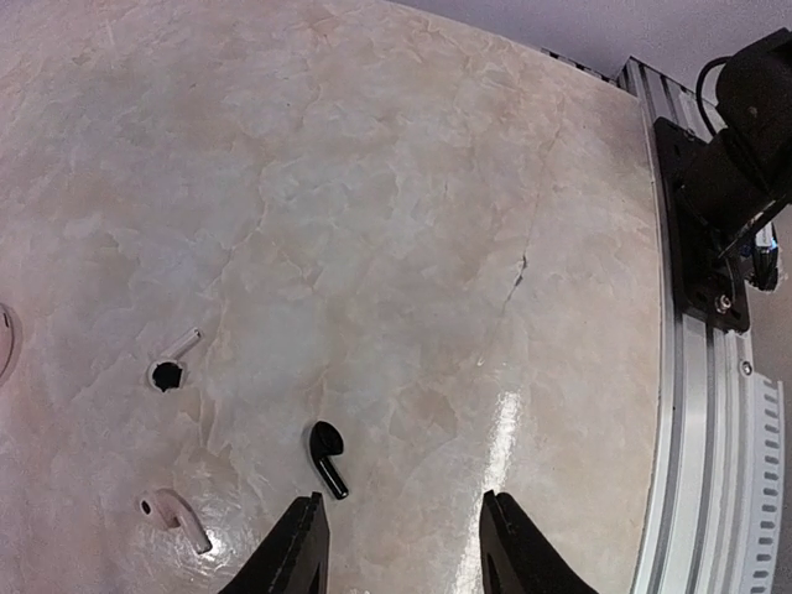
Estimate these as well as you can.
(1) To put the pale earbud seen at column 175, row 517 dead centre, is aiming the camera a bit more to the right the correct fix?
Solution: No.
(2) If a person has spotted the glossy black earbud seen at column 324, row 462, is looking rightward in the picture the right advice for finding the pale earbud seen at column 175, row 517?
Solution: No.
